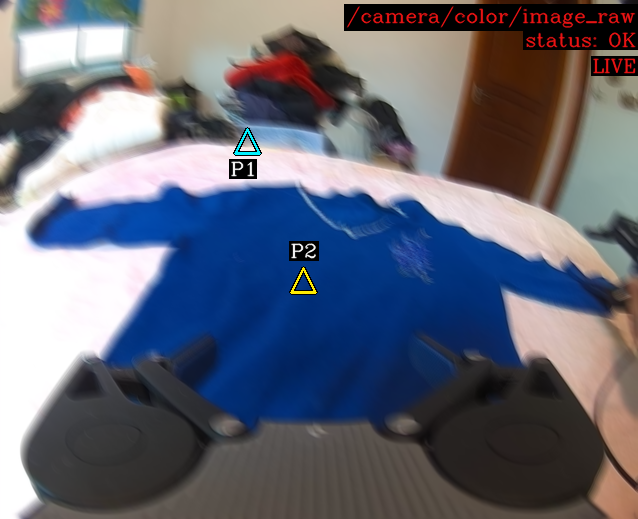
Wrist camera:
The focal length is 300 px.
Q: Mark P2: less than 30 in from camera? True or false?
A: True.
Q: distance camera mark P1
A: Somewhere near 39.8 in.
